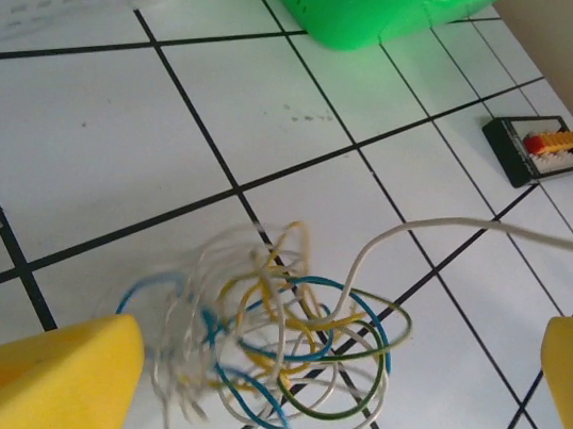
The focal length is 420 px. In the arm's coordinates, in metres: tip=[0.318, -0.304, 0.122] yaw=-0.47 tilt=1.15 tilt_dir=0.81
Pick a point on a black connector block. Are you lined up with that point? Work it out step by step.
Black connector block: at (539, 147)
Where the gripper would land if lowered straight down: (192, 398)
Gap right in the picture ≈ 0.274 m
Gap up in the picture ≈ 0.231 m
Picture right, in the arm's axes = (cos(yaw), sin(yaw)) = (cos(-0.47), sin(-0.47)) = (0.892, -0.453)
Picture up, in the arm's axes = (-sin(yaw), cos(yaw)) = (0.453, 0.892)
Move = gap right × picture right + gap up × picture up = 0.274 × (0.892, -0.453) + 0.231 × (0.453, 0.892) = (0.349, 0.082) m
Goal = tip + move = (0.318, -0.304) + (0.349, 0.082) = (0.667, -0.222) m
Length of the move = √(0.349² + 0.082²) = 0.359 m
Lined up (within 0.02 m)? 0.359 ≥ 0.02, so no
